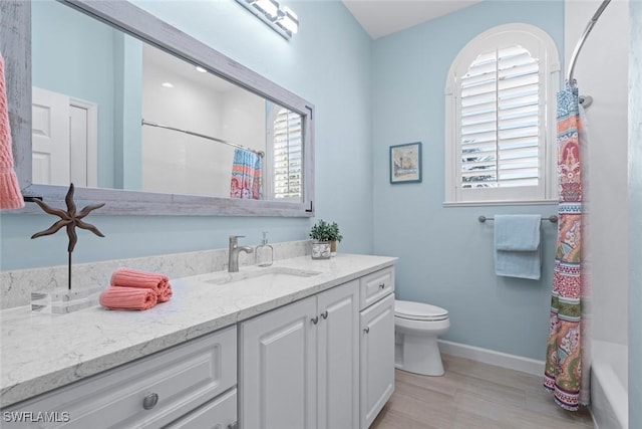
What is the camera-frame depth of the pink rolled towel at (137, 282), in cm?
85.9
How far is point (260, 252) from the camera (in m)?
1.649
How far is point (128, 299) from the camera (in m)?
0.790
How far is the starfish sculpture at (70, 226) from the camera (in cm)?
83.7
